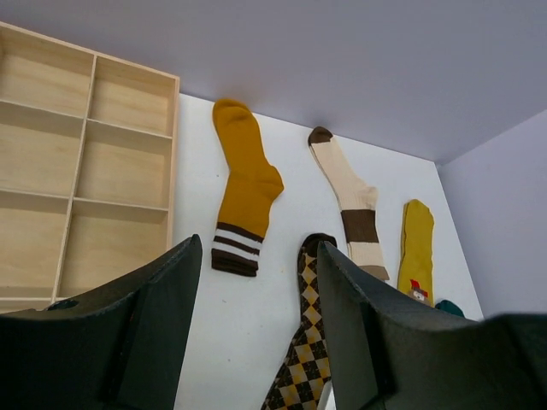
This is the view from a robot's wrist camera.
- Tell me if the point at (63, 35) is farther away than the point at (434, 329).
(A) Yes (B) No
- A
- Depth estimate for the point at (239, 209), please.
(A) 28.0 centimetres (B) 51.7 centimetres
- B
- 40 centimetres: is the point at (365, 172) farther than that from the camera?
(A) No (B) Yes
- B
- Kindly provide the distance between the point at (84, 237) and the point at (63, 35).
(A) 38.8 centimetres (B) 27.7 centimetres (C) 19.8 centimetres
- B
- what depth is the point at (75, 391) at
(A) 6.2 centimetres (B) 3.2 centimetres (C) 11.8 centimetres
- A
- Which of the point at (84, 237) and the point at (114, 335) is at the front, depth-wise?
(A) the point at (114, 335) (B) the point at (84, 237)
- A
